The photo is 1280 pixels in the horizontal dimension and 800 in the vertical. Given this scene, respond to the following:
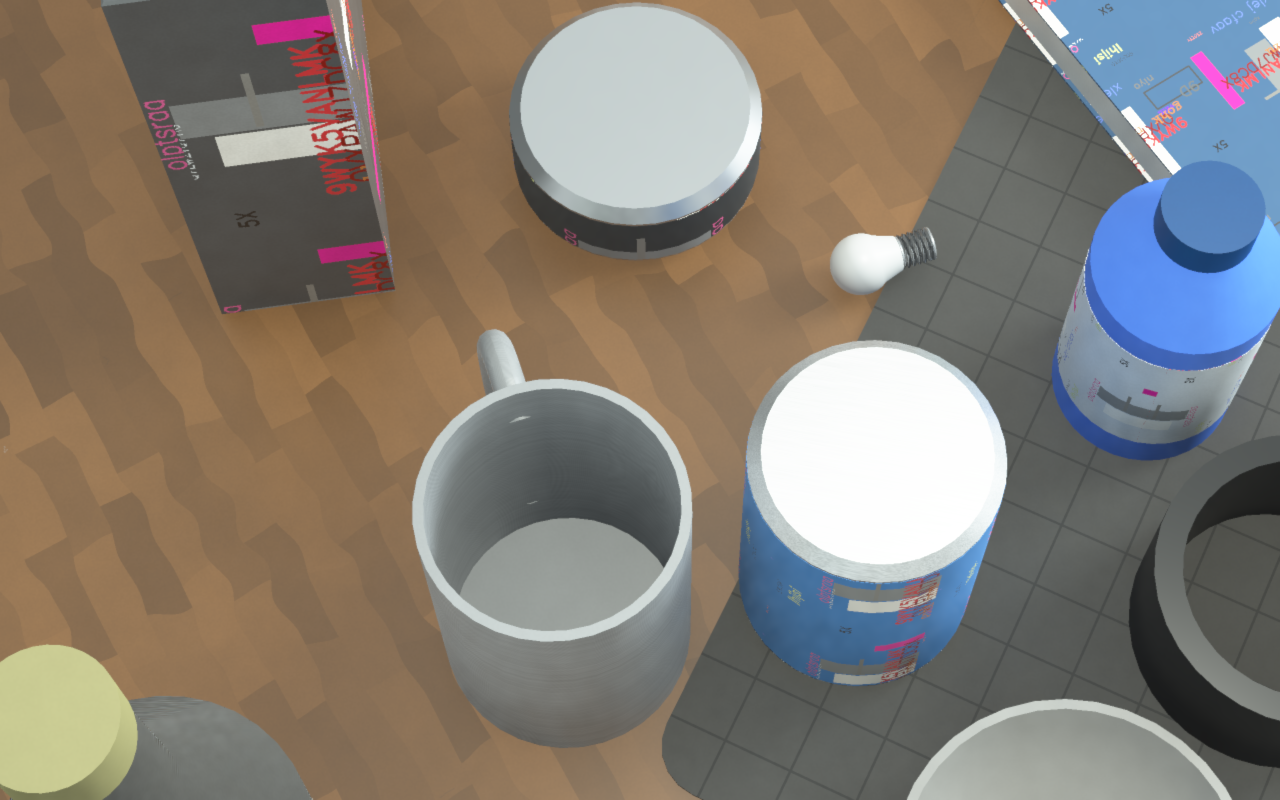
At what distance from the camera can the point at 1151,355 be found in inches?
30.16

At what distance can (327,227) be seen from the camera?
0.817 m

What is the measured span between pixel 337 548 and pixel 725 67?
0.677 feet

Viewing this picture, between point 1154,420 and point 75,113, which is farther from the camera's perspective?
point 75,113

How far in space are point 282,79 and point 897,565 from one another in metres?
0.222

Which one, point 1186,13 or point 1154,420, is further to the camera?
point 1186,13

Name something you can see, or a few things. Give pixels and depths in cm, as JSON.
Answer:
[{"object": "bottle", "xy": [1168, 312], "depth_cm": 75.3}, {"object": "can", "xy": [867, 510], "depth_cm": 71.6}]

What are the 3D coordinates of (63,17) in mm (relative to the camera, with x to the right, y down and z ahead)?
(-206, -136, 911)

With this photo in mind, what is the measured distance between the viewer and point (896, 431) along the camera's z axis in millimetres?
725

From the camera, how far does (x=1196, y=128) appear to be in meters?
0.864

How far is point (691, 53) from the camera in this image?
861 millimetres

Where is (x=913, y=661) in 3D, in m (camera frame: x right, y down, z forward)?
(0.085, 0.081, 0.794)

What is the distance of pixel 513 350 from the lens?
2.483ft

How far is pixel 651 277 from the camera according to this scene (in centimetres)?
86.8

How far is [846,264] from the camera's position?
84.7cm

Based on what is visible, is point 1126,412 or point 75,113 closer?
point 1126,412

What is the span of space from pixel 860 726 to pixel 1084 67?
24.2cm

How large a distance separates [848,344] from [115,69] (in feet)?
1.022
